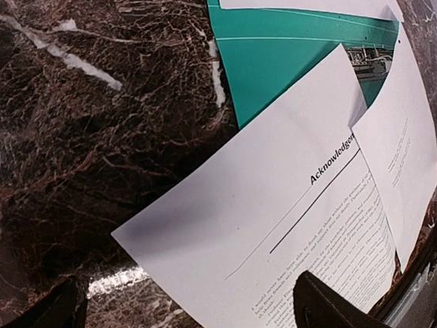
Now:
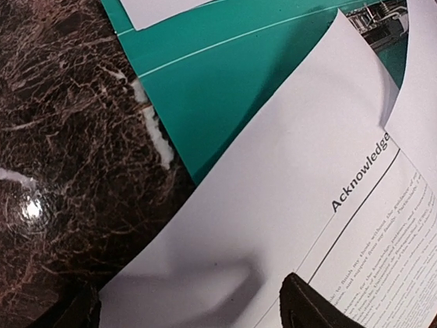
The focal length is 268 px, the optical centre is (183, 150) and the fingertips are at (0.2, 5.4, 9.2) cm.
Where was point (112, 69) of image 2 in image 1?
[198, 27]
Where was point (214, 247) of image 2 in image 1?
[236, 183]
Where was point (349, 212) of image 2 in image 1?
[320, 188]
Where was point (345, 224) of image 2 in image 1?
[317, 196]
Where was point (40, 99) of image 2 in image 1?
[141, 26]
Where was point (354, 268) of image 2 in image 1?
[318, 235]
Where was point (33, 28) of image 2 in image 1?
out of view
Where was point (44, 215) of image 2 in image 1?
[121, 113]
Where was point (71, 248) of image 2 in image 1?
[134, 146]
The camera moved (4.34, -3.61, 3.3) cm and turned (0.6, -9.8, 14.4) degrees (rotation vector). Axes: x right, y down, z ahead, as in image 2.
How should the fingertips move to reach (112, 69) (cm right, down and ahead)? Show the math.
Same point in image 1: (198, 27)
Lens distortion: large, but it has little effect on this depth
Without the rotation = (198, 27) rotated by (-0.6, 9.8, -14.4) degrees = (213, 23)
Parallax in x = 213 - 112 = 101 px
Pixels from centre = 213 - 183 = 30 px
Depth = (focal length * move right - pixels from centre * move ahead) / parallax = (268 * 4.34 - 30 * 3.3) / 101 = (1163.12 - 99) / 101 = 1064.12 / 101 = 10.5 cm
Right of the camera: about -3.0 cm
Down from the camera: about -3.4 cm
Offset = (right, down, depth) - fingertips = (-3.0, -3.4, 10.5) - (0.2, 5.4, 9.2) = (-3.2, -8.8, 1.3) cm
Between the fingers? no
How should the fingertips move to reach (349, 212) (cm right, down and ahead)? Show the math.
Same point in image 1: (320, 188)
Lens distortion: too large to triangulate
Depth: about 11.9 cm
Right of the camera: about 8.7 cm
Down from the camera: about 3.3 cm
Offset = (right, down, depth) - fingertips = (8.7, 3.3, 11.9) - (0.2, 5.4, 9.2) = (8.5, -2.1, 2.7) cm
Between the fingers? no
